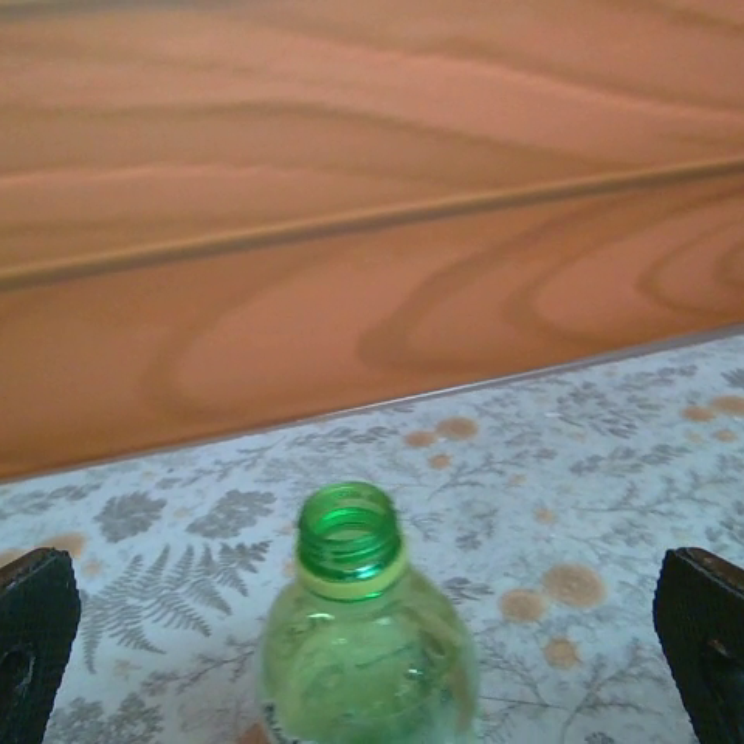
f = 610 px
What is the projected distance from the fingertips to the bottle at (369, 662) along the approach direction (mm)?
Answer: 37 mm
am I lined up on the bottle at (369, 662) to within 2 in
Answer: no
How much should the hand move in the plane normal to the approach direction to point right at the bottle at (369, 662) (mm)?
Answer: right by 2 mm, down by 67 mm
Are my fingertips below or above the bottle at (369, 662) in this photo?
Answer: above
